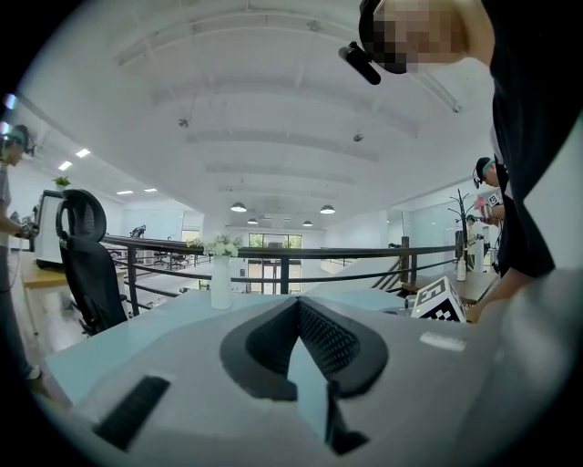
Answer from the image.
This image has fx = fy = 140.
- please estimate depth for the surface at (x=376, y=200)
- roughly 4.17 m
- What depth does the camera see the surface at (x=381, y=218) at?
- roughly 4.14 m
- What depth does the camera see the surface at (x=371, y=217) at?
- roughly 4.52 m
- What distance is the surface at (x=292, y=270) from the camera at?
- roughly 7.72 m
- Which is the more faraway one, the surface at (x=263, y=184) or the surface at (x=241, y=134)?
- the surface at (x=263, y=184)
